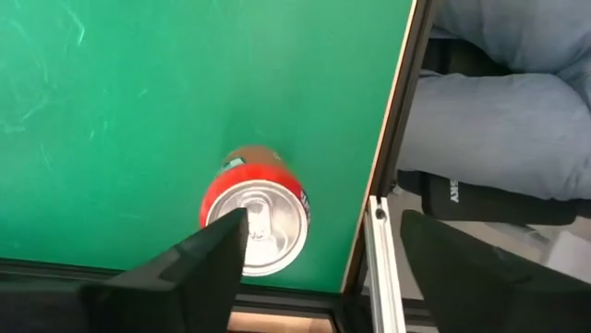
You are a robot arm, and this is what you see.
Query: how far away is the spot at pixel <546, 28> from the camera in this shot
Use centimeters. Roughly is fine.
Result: 51 cm.
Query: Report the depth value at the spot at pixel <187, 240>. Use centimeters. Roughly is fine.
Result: 8 cm.
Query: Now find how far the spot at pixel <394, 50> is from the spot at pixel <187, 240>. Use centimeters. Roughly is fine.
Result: 26 cm.
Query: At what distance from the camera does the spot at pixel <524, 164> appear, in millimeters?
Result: 515 mm.
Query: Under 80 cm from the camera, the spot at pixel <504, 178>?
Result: Yes.
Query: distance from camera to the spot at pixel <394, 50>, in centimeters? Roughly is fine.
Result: 28 cm.
